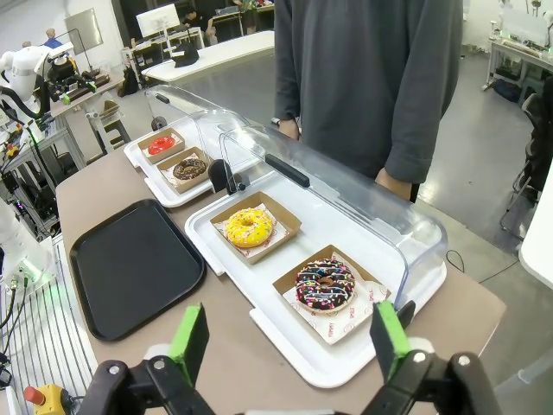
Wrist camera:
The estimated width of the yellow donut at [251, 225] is 8.5 cm.
